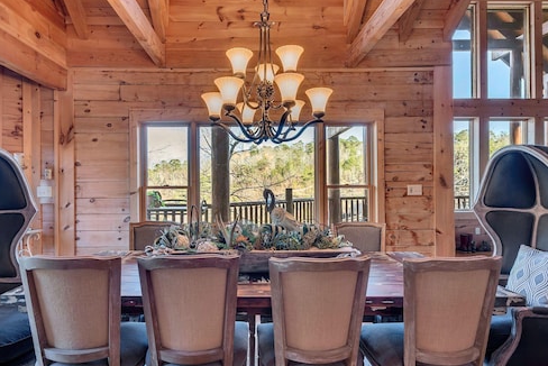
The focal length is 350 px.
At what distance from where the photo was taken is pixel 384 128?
4.30m

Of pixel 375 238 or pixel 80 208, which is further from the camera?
pixel 80 208

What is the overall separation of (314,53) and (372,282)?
2994 millimetres

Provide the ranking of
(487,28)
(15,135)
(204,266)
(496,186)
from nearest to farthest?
(204,266) < (496,186) < (15,135) < (487,28)

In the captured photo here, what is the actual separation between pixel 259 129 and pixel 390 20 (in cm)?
157

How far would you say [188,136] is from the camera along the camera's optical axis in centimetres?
422

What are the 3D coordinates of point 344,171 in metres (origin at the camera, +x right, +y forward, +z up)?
(0.86, 4.42, 0.15)

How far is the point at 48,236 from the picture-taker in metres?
3.94

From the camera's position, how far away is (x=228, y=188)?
428cm

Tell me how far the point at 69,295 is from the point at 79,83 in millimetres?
3267

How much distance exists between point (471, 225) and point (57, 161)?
5.44 meters

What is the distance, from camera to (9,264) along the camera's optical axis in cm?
254

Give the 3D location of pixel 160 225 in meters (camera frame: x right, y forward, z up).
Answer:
(-1.05, 3.17, -0.39)

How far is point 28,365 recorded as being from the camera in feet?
6.40

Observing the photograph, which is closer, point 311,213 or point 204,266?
point 204,266

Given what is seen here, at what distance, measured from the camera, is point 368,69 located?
428 centimetres

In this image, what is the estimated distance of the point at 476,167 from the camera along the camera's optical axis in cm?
507

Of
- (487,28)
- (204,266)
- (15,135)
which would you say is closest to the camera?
(204,266)

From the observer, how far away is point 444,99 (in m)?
4.31

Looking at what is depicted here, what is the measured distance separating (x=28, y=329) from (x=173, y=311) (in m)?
1.05

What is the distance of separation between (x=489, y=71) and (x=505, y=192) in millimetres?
3037

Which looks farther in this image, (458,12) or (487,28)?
(487,28)

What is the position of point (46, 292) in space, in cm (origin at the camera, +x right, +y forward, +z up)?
(-106, 157, -51)
